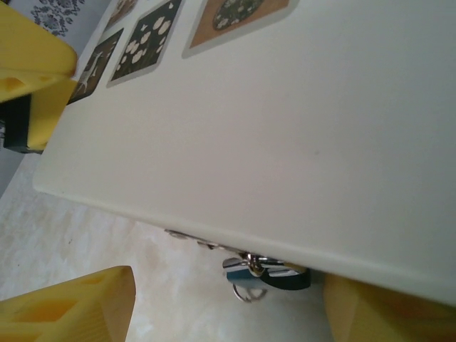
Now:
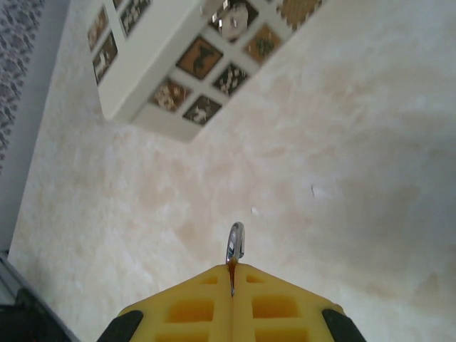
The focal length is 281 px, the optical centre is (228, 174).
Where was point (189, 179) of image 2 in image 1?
[161, 285]
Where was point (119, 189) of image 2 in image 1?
[77, 253]
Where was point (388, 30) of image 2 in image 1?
out of view
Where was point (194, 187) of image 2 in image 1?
[165, 302]
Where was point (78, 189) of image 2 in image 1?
[40, 228]
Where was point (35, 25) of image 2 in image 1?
[63, 31]
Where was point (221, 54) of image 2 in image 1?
hidden
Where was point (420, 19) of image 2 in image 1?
out of view
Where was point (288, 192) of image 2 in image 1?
out of view
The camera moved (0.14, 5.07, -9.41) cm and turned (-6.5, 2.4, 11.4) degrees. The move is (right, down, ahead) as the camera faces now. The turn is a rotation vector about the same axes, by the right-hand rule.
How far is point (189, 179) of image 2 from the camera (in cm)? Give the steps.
Match in image 1: (161, 285)
Lens distortion: small
Without the rotation = (161, 285) rotated by (6.5, -2.4, -11.4) degrees = (171, 262)
Shift in y = 262 - 179 = 83 px
Pixels from centre = 262 - 174 = 88 px
Depth = (focal length * move down - pixels from centre * move ahead) / shift = (281 * 5.07 - 88 * (-9.41)) / 83 = (1424.67 - (-828.08)) / 83 = 2252.75 / 83 = 27.1 cm
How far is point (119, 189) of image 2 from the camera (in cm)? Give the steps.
Match in image 1: (77, 253)
Lens distortion: small
Without the rotation = (77, 253) rotated by (6.5, -2.4, -11.4) degrees = (82, 250)
Shift in y = 250 - 189 = 61 px
Pixels from centre = 250 - 174 = 76 px
Depth = (focal length * move down - pixels from centre * move ahead) / shift = (281 * 5.07 - 76 * (-9.41)) / 61 = (1424.67 - (-715.16)) / 61 = 2139.83 / 61 = 35.1 cm
